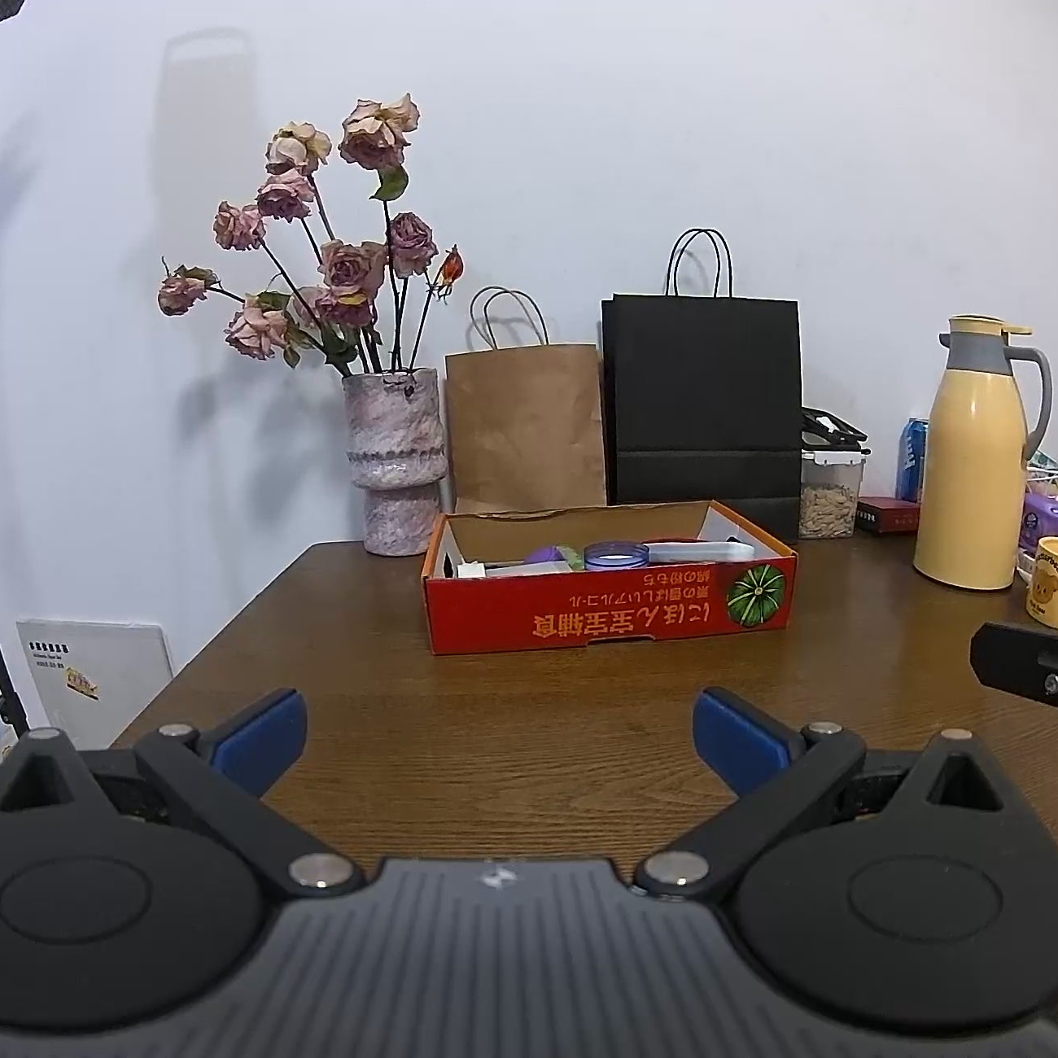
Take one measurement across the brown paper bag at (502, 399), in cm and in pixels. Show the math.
True size ≈ 20.5 cm
Opposite edges: (447, 402), (600, 394)
Apparent size = √((600 - 447)² + (402 - 394)²) = 153 px
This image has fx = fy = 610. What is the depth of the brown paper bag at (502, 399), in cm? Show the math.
Distance = focal length × true size / apparent size = 610 × 20.5 / 153 = 81.7 cm
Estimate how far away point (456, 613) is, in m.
0.494
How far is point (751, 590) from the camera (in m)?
0.496
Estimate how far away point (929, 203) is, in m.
0.698
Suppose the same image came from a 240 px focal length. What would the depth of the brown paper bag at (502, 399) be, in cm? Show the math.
Distance = focal length × true size / apparent size = 240 × 20.5 / 153 = 32.2 cm
